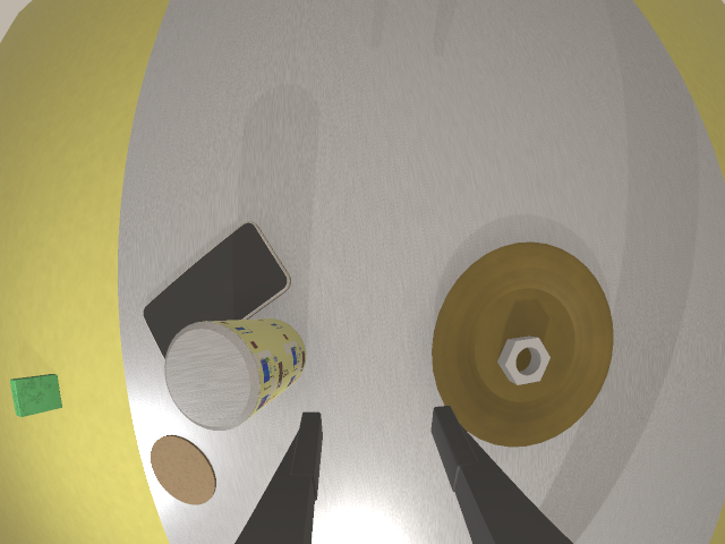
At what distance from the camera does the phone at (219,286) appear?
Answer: 11.4 in
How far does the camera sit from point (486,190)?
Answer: 11.6 in
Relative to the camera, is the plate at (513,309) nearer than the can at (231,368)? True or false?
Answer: false
